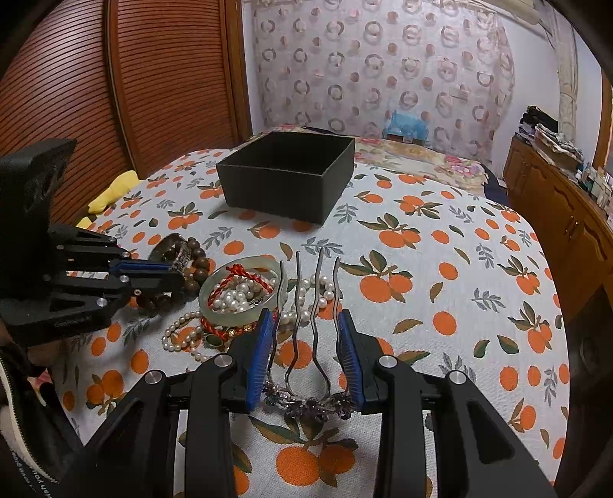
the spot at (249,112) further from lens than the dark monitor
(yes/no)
This image doesn't seem to have a dark monitor in it.
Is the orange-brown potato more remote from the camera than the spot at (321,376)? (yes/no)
I can't see the orange-brown potato here.
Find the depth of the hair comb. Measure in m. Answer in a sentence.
It's 0.182 m away.
